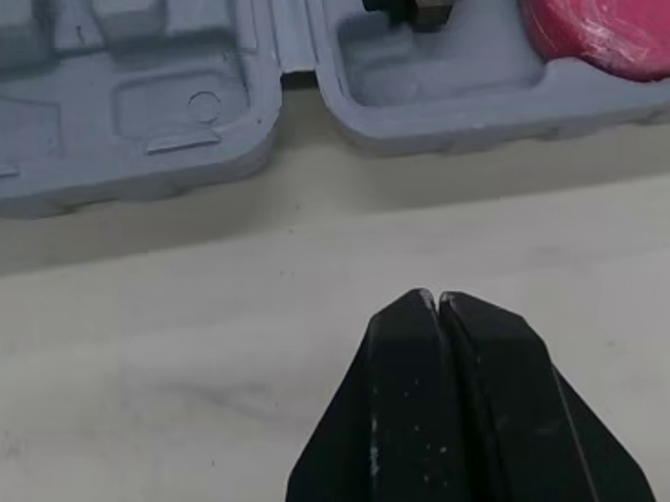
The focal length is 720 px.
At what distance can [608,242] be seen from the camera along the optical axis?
163mm

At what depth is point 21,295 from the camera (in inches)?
6.50

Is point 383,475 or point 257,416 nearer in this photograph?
point 383,475

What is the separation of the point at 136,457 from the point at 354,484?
0.344 ft

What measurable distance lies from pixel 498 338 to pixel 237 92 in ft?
0.357

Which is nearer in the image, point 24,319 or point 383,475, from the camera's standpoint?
point 383,475

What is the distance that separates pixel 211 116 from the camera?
0.165 metres

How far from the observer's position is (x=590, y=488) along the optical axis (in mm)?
60

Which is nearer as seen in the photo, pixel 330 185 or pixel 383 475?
pixel 383 475

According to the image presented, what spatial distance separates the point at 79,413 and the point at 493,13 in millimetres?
133

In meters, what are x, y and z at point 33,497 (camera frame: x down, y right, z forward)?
(0.053, -0.064, 0.155)

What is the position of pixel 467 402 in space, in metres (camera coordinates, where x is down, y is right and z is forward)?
(0.015, 0.013, 0.070)

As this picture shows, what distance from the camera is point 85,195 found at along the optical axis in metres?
0.152

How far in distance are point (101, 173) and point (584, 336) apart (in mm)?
110

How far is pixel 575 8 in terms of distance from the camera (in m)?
0.159

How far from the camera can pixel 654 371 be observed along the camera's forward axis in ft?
0.512

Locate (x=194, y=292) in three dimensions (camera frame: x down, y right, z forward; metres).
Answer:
(0.009, -0.032, 0.164)

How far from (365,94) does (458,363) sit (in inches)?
4.00

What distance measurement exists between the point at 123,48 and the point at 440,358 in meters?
0.127

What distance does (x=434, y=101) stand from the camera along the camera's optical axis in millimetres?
153

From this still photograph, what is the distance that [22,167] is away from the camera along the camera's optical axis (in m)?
0.150
